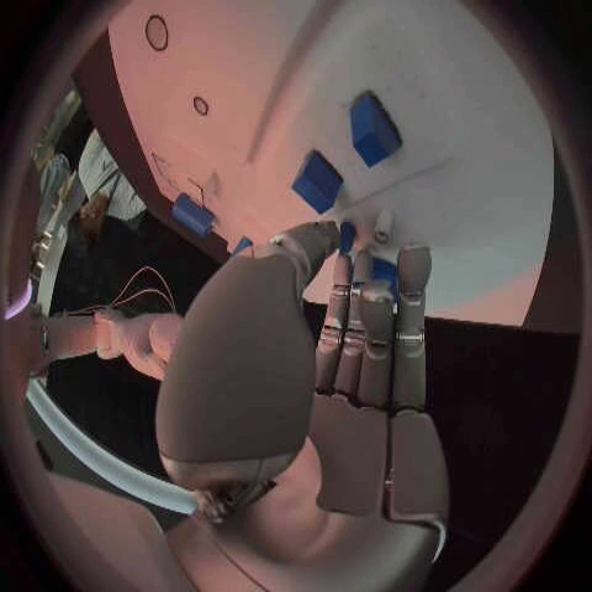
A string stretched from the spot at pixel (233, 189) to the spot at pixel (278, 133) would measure 9 cm.
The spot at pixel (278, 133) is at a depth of 7 cm.
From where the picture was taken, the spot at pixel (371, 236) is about 11 cm away.
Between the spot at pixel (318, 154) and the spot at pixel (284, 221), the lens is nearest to the spot at pixel (318, 154).
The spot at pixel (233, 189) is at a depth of 14 cm.
